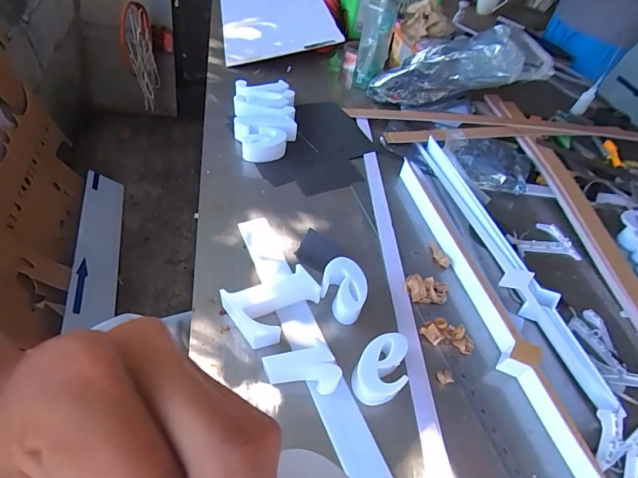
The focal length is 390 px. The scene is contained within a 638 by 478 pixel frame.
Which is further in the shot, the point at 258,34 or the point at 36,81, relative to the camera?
the point at 36,81

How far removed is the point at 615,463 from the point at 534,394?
0.371 ft

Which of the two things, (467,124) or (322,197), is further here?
(467,124)

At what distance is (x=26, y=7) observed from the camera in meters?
1.63

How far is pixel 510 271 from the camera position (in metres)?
0.64

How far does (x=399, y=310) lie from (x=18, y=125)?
5.108ft

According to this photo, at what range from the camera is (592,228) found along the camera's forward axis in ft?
2.66

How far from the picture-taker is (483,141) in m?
0.90

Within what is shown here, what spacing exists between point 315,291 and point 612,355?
0.47 meters

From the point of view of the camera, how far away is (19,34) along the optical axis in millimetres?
1539

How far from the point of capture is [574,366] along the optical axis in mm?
557

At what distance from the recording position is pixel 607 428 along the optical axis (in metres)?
0.49

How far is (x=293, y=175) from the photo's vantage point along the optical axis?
0.80 metres

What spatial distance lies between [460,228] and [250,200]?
40.6 centimetres

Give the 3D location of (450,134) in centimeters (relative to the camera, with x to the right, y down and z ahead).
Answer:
(30.5, -24.3, 89.4)

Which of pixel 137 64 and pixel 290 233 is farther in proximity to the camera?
pixel 137 64

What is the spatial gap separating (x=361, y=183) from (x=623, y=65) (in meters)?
1.83

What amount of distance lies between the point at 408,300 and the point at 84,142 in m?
1.92

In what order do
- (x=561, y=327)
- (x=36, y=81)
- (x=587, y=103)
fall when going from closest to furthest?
1. (x=561, y=327)
2. (x=587, y=103)
3. (x=36, y=81)

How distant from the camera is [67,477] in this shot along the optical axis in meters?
0.09

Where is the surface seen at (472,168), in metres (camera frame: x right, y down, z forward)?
(0.336, -0.154, 0.847)

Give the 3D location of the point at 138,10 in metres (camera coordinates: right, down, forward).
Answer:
(-0.863, -1.090, 1.846)

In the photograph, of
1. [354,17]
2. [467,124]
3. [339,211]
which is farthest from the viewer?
[354,17]
